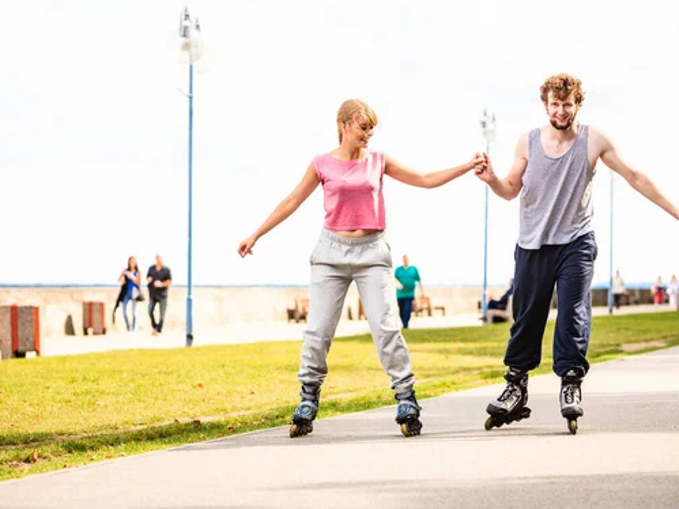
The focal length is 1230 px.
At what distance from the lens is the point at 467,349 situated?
21.6m

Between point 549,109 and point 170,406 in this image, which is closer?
point 549,109

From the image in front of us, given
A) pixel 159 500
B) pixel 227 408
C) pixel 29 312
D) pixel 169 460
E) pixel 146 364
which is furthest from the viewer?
pixel 29 312

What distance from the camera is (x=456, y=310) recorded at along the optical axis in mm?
56502

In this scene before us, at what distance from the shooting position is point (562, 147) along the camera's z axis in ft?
24.4

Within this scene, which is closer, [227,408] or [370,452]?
[370,452]

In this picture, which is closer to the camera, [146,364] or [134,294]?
[146,364]

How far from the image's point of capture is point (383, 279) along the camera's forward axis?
24.5 feet

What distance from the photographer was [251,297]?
40433mm

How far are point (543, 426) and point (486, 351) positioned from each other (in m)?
12.9

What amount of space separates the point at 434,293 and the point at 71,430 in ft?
155

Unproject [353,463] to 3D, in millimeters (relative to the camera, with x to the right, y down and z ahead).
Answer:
(69, 1056, 6221)

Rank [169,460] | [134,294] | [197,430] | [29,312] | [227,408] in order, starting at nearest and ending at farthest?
[169,460] → [197,430] → [227,408] → [29,312] → [134,294]

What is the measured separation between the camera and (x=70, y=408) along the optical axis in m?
10.6

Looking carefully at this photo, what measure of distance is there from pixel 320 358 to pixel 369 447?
0.92 metres

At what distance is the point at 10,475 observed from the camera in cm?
637

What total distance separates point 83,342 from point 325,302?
1854 cm

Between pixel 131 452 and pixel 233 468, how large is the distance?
137cm

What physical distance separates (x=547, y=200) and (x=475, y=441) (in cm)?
152

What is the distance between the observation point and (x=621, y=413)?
857cm

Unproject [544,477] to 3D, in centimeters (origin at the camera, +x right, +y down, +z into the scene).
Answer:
(95, 103, 570)

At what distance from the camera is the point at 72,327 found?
30.0 m

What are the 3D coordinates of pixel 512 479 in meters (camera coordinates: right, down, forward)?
(0.79, 1.03, 5.63)
